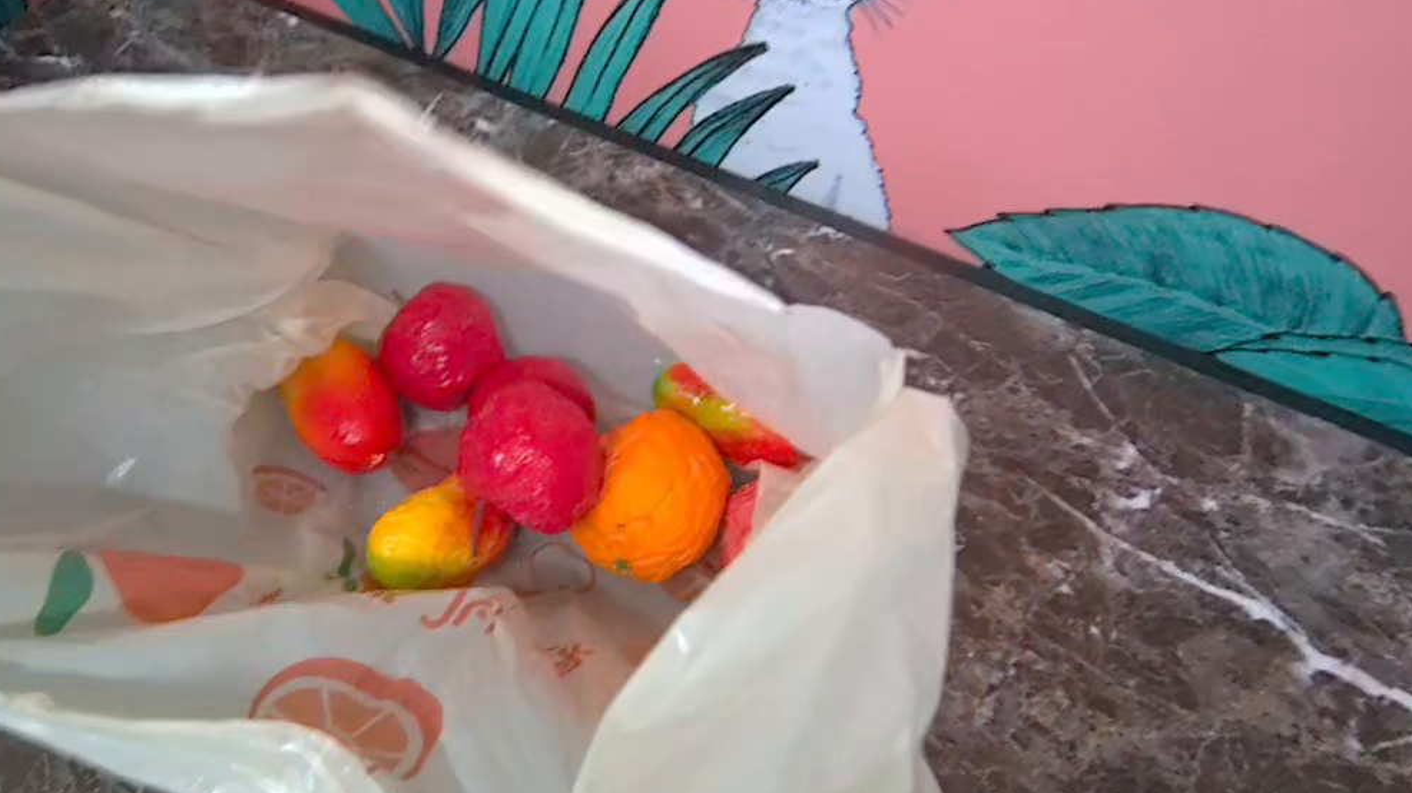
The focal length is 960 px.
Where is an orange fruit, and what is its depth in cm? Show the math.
Position in the image: (652, 524)
Edge pixels: (628, 577), (685, 416)
Size in pixels = √((685 - 628)² + (577 - 416)²) = 171 px
Actual size ≈ 6.7 cm
Distance = focal length · actual size / size in pixels = 960 · 6.7 / 171 = 37.6 cm
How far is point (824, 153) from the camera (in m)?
0.597
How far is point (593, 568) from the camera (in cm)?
40.8
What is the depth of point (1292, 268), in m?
0.518
